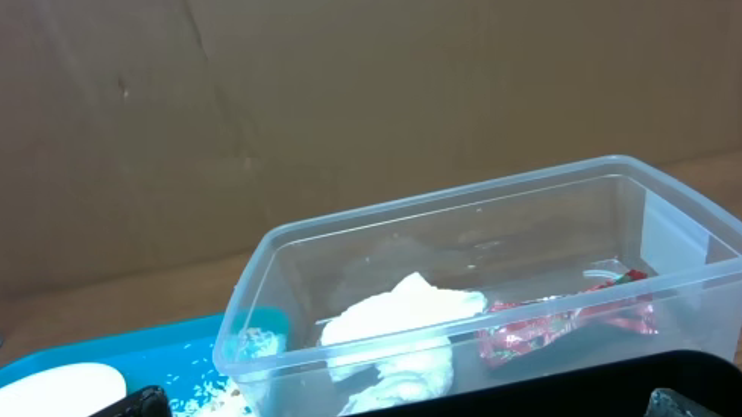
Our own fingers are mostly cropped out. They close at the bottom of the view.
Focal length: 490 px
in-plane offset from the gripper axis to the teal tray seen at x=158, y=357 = Left 23.1 cm, down 22.2 cm
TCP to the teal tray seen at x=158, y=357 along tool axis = 29.3 cm
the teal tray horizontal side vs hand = Left
